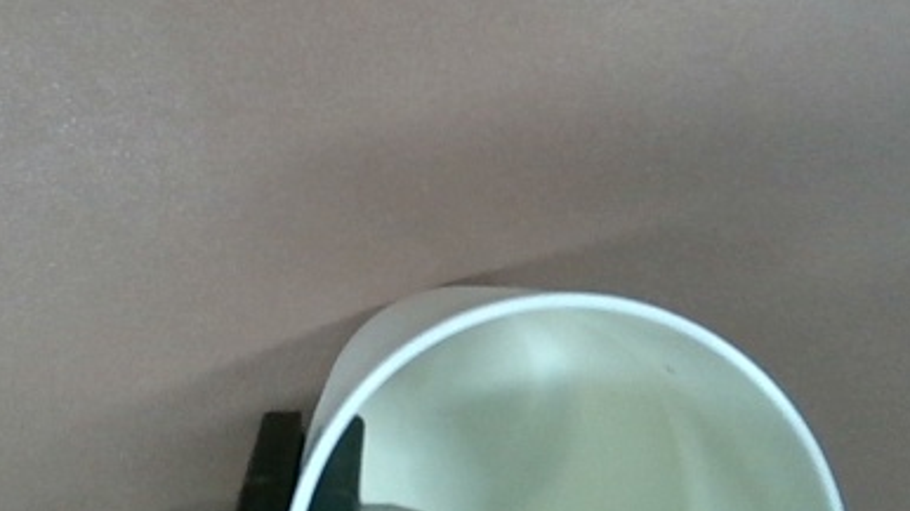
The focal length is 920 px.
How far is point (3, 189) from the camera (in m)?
0.199
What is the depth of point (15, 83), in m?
0.199
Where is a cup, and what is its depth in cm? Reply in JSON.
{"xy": [590, 427], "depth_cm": 19.0}
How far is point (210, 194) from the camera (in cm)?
20.1
